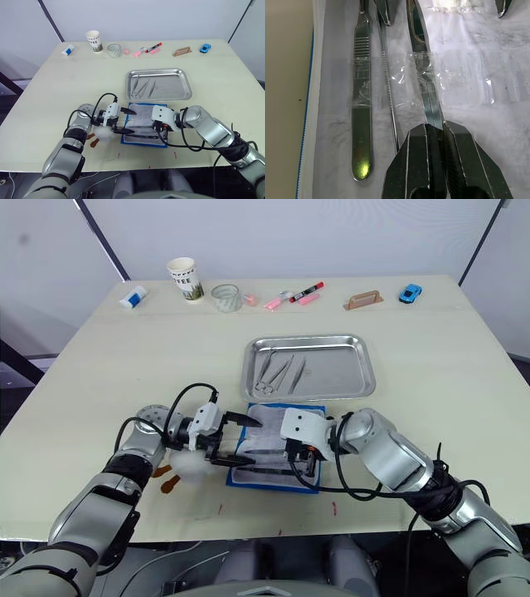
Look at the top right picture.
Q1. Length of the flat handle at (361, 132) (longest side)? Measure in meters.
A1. 0.097 m.

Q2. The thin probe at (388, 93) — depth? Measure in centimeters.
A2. 10.6 cm from the camera.

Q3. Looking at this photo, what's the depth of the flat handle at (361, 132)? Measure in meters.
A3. About 0.101 m from the camera.

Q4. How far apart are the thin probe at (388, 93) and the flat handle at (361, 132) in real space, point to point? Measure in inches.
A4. Looks like 1.0 in.

